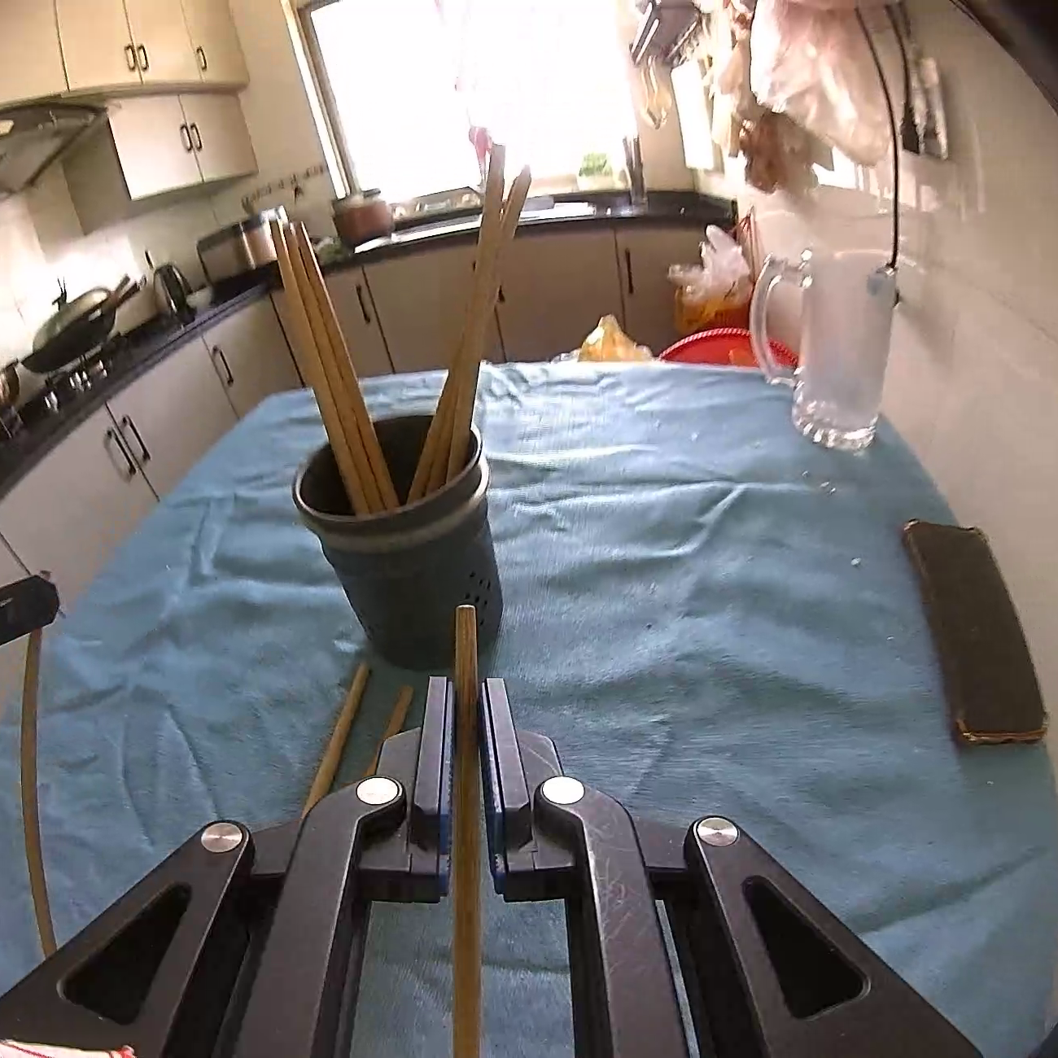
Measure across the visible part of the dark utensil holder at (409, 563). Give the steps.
Real size ≈ 7.0 cm
Edge pixels: (329, 562), (492, 545)
Size in pixels = √((492 − 329)² + (562 − 545)²) = 164 px
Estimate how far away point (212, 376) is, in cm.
121.6
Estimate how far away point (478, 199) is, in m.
1.498
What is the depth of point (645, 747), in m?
0.192
